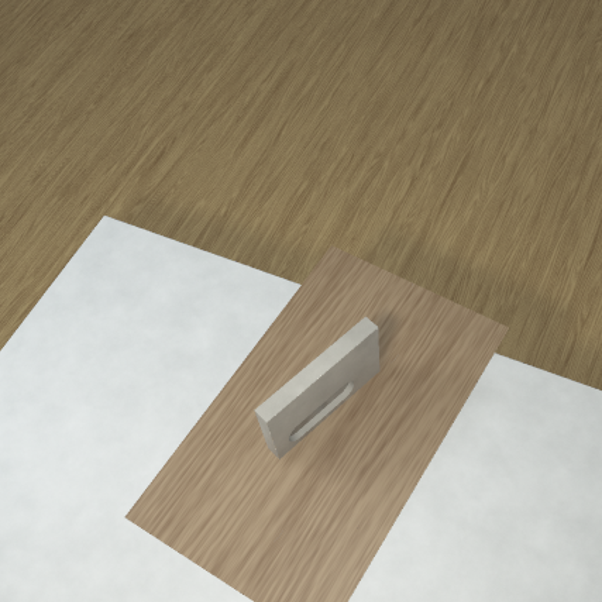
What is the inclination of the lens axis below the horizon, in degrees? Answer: 56
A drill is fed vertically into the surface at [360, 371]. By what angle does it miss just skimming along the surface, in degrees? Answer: 0
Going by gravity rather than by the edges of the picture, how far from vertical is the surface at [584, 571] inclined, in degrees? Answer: 90
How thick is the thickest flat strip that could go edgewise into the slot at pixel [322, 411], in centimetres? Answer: 3.9
